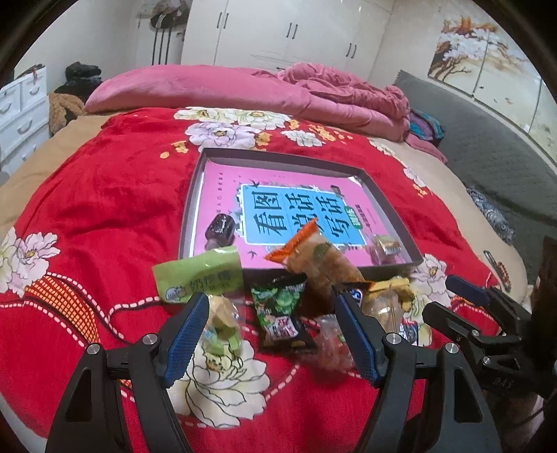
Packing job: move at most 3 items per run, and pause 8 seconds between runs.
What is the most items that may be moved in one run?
3 items
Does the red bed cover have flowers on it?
Yes, it has large pale flowers on it.
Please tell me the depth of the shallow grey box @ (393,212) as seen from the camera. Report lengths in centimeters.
31.1
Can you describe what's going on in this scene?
A bed with a red floral cover holds a shallow dark box with a purple and blue inside, and a cluster of small wrapped items lies in front of it. Black gripper fingers reach in from the bottom and right edges. White cupboards and a rolled pink cover can be seen behind.
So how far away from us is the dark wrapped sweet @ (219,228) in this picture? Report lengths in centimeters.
21.1
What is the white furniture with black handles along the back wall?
Cupboards
